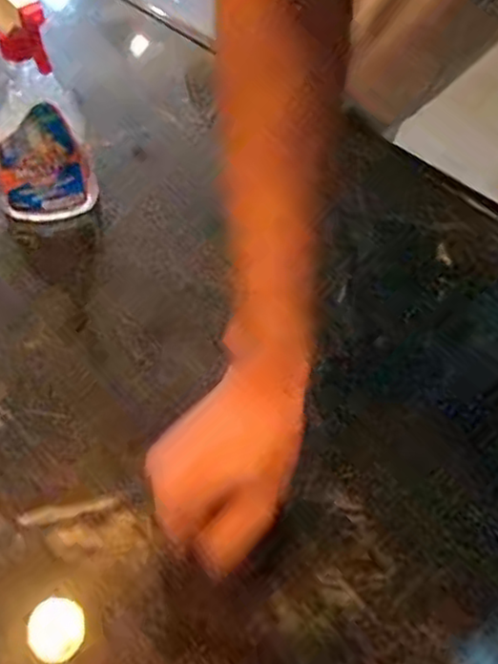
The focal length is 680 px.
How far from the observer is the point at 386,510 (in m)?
0.499

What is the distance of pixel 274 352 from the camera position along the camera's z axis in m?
0.402

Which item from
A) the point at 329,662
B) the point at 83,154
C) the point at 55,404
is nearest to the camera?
the point at 329,662

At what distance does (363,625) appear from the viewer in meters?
0.444

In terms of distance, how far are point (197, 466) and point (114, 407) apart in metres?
0.145

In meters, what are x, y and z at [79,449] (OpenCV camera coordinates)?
(-0.123, 0.081, 0.497)

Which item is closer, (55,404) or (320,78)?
(320,78)

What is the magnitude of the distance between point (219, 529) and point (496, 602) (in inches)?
6.99

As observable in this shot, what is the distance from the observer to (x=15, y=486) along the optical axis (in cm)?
47.7

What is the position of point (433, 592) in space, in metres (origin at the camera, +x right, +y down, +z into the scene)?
(0.101, 0.145, 0.460)

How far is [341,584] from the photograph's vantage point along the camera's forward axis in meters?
0.456

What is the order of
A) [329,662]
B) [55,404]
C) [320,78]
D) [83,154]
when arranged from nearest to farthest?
[320,78]
[329,662]
[55,404]
[83,154]

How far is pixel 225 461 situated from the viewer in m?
0.394

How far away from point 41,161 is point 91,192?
0.210 ft

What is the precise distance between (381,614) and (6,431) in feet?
0.869

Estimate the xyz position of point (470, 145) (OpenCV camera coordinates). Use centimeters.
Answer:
(34.0, -30.0, 111.4)

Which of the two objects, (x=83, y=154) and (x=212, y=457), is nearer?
(x=212, y=457)

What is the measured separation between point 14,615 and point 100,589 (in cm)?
5.3

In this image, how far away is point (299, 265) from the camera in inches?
15.64

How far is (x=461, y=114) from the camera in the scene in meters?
1.104

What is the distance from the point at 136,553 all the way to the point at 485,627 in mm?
200

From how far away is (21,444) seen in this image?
0.493 m
